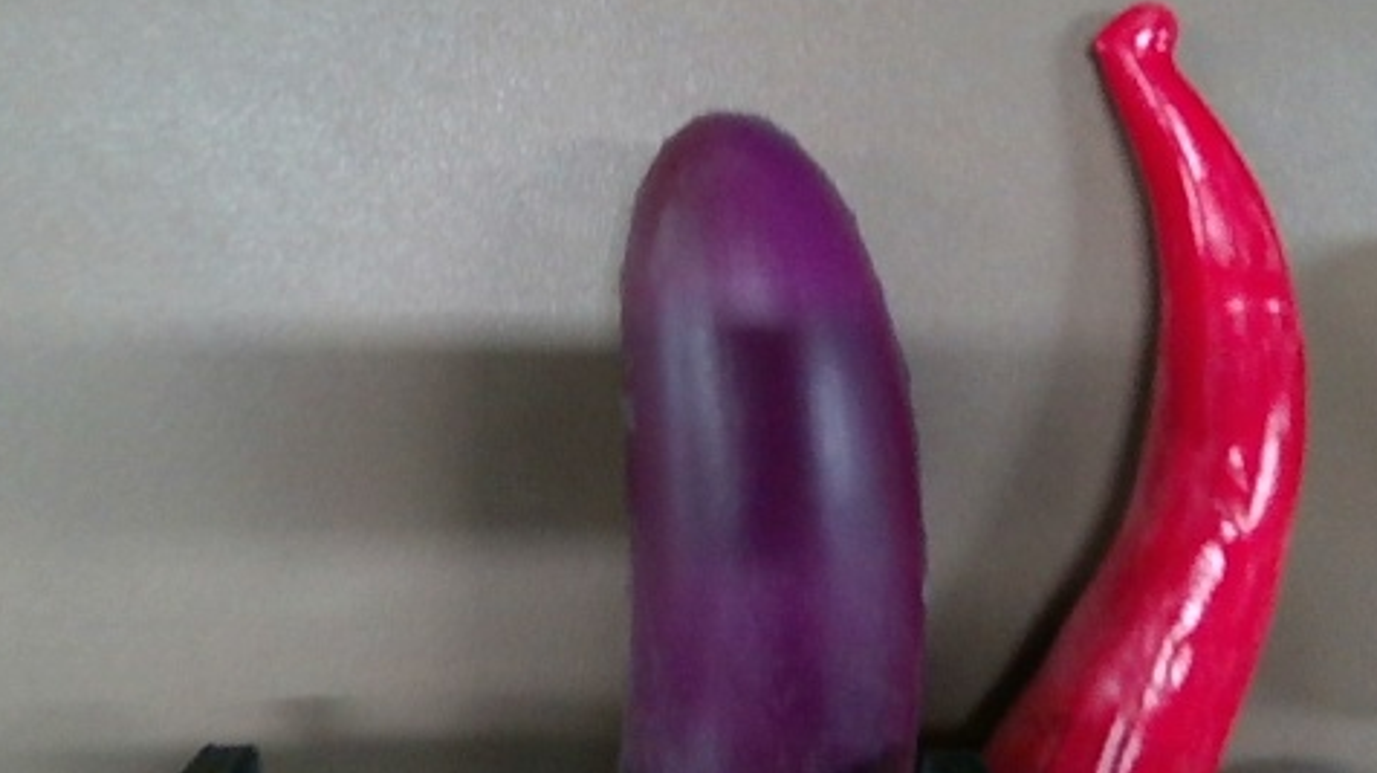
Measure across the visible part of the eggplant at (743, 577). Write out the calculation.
True size ≈ 3.9 cm
Opposite edges: (632, 571), (921, 587)
Size in pixels = sqrt((921 - 632)^2 + (587 - 571)^2) = 289 px
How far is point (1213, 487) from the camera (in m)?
0.166
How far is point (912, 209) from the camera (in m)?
0.178
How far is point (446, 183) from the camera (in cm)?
16.9
